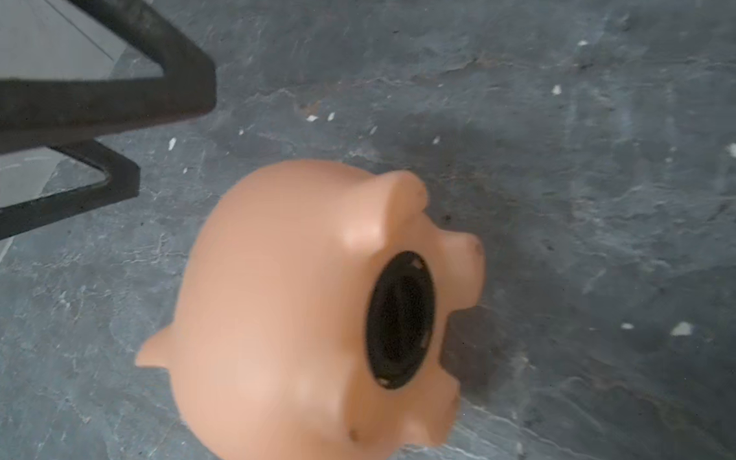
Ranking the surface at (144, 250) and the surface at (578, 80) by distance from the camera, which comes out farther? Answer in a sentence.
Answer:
That would be the surface at (144, 250).
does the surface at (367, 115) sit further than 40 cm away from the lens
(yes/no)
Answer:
No.
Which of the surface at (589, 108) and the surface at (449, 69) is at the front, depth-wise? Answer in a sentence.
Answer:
I'd say the surface at (589, 108).
